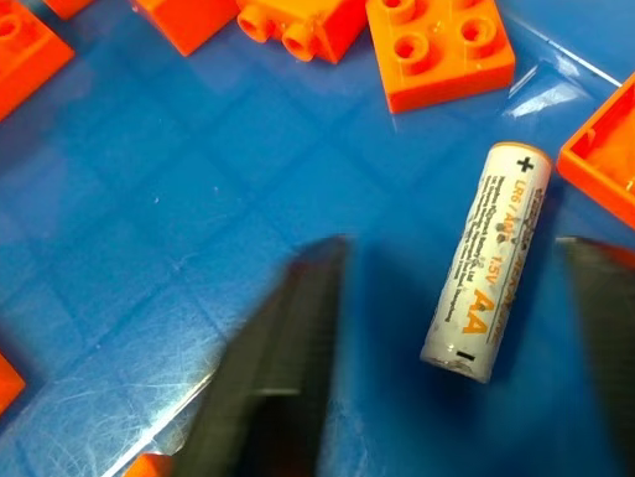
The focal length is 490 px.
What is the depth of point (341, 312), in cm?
8.8
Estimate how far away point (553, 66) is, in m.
0.124
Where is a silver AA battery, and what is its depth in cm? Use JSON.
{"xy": [493, 259], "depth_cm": 10.0}
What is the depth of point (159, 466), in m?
0.096
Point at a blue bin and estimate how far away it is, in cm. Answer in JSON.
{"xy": [175, 206], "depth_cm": 12.8}
